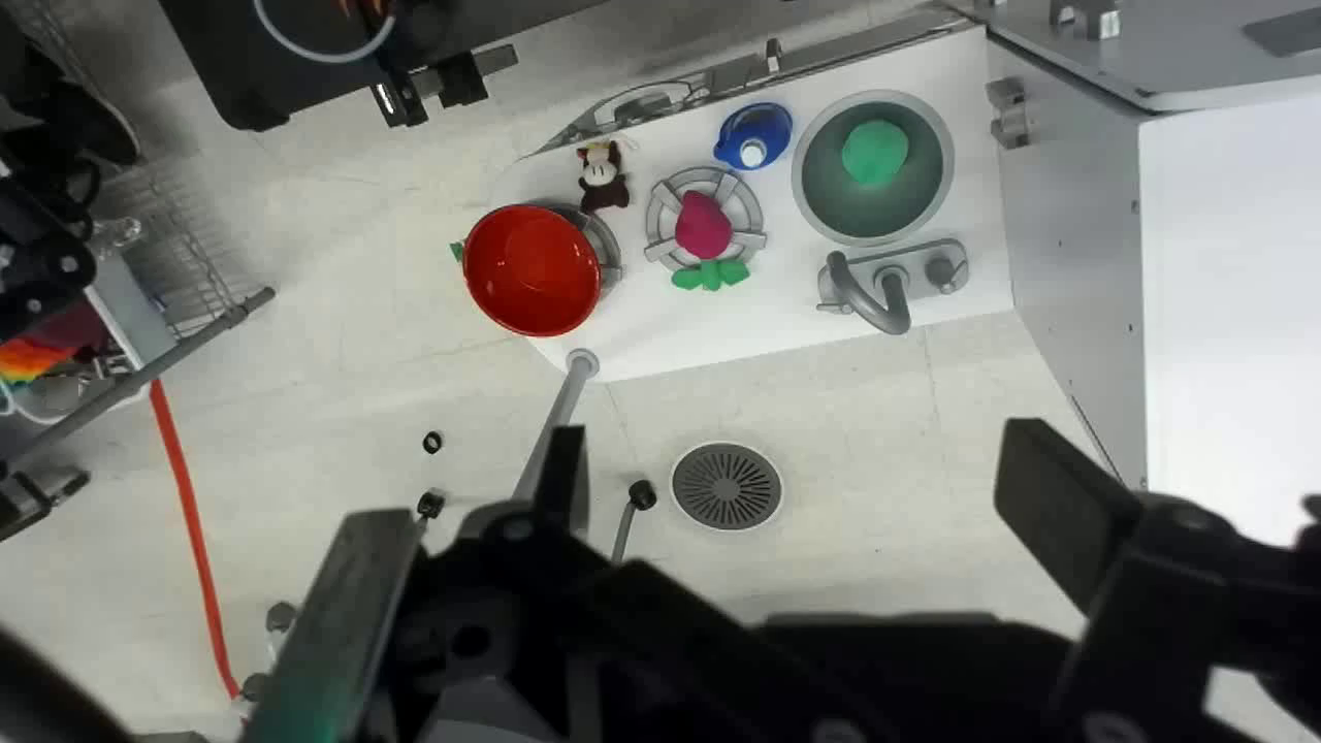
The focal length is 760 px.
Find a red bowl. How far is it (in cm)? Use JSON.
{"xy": [529, 256], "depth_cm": 90.7}
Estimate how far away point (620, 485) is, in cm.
171.5
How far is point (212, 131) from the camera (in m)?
1.484
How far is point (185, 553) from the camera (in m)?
2.173
